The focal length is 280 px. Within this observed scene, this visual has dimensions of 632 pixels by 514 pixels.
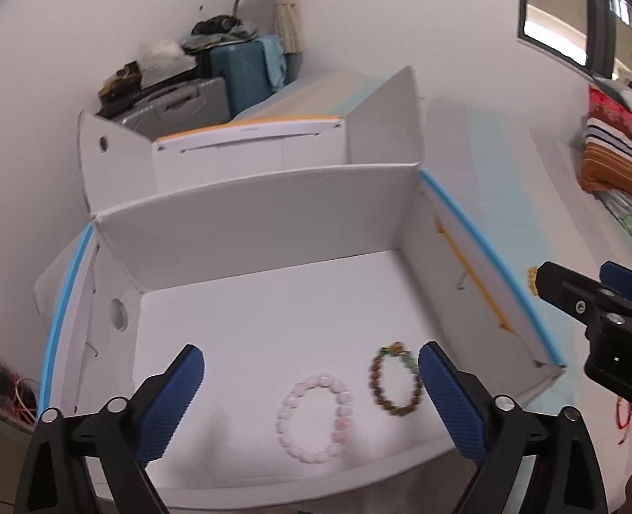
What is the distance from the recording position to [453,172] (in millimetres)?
532

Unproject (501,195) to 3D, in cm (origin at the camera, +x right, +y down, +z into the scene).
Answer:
(39.3, -13.6, 48.3)

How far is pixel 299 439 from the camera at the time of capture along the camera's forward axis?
19.0cm

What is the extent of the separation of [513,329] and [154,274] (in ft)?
1.14

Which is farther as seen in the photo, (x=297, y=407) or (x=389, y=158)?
(x=389, y=158)

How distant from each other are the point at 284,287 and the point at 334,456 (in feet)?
0.59

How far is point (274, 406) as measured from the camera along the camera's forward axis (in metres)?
0.21

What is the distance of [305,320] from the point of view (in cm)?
27.0

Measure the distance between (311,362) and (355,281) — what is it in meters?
0.11

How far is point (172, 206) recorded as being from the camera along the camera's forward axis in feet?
0.74

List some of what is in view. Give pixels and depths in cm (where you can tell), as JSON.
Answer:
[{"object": "brown wooden bead bracelet", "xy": [396, 380]}, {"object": "pink bead bracelet", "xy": [315, 423]}, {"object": "open white box", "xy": [258, 212], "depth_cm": 25.6}]

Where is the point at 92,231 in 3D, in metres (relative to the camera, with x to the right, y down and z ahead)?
(-0.206, -0.027, 0.195)

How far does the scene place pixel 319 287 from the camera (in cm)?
29.9

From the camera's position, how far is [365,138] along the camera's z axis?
388 mm

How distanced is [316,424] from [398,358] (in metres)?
0.10

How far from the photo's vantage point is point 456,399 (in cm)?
7.5

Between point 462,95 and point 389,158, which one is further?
point 462,95
